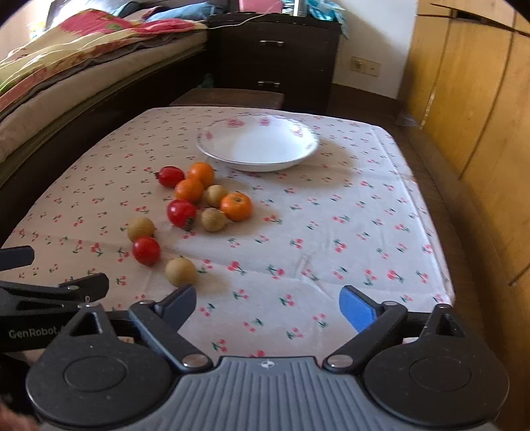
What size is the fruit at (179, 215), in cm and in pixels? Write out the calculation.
Physical size ~ 2.9 cm
Opposite edges: (175, 226), (186, 200)
Size in pixels = sqrt((186 - 175)**2 + (226 - 200)**2) = 28 px
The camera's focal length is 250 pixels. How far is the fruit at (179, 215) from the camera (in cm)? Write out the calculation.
Distance = focal length * physical size / size in pixels = 250 * 2.9 / 28 = 25.9 cm
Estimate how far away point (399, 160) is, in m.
0.383
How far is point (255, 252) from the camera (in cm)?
23.9
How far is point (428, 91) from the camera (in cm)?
80.0
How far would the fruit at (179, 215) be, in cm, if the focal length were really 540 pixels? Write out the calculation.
Distance = focal length * physical size / size in pixels = 540 * 2.9 / 28 = 55.9 cm
